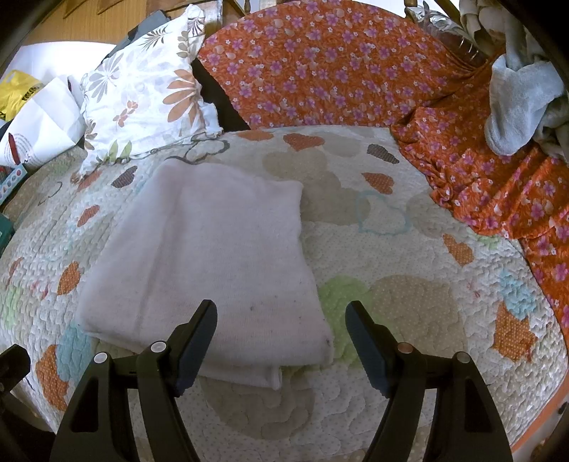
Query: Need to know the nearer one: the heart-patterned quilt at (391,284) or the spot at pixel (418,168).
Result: The heart-patterned quilt at (391,284), I think.
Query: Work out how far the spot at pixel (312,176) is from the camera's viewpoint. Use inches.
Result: Close to 13.2 in.
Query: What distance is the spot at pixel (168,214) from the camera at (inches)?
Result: The camera is 8.0 in from the spot at pixel (168,214).
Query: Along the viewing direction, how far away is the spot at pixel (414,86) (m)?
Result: That's 0.380 m.
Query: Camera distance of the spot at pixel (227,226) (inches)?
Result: Estimated at 8.0 in.
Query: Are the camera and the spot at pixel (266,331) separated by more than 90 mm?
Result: yep
